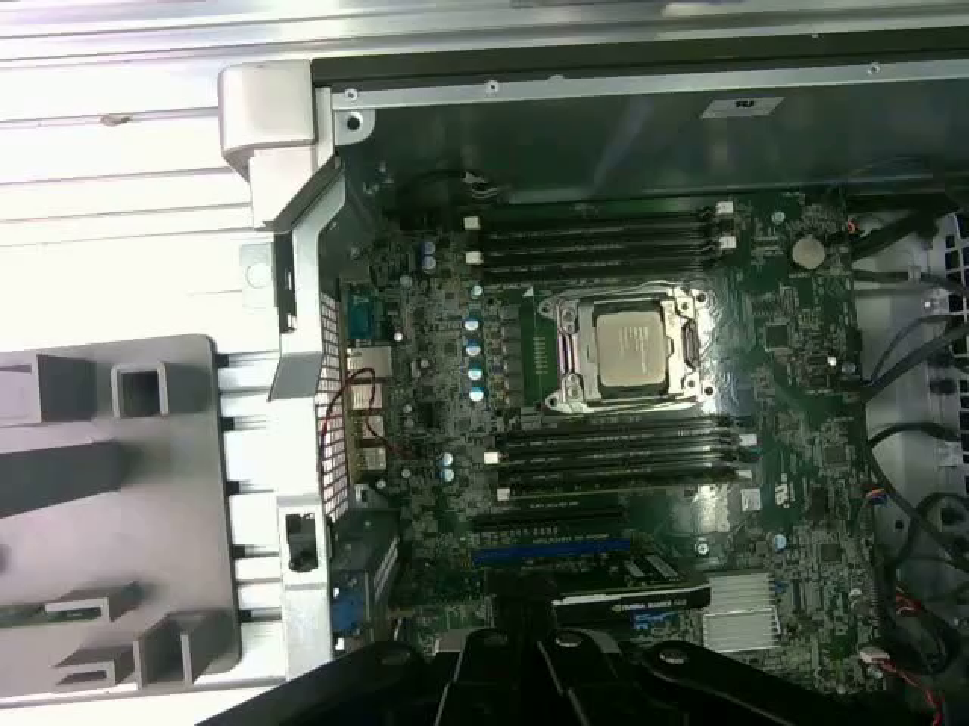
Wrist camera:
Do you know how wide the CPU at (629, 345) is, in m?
0.040 m

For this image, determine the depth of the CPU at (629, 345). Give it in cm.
35.2 cm

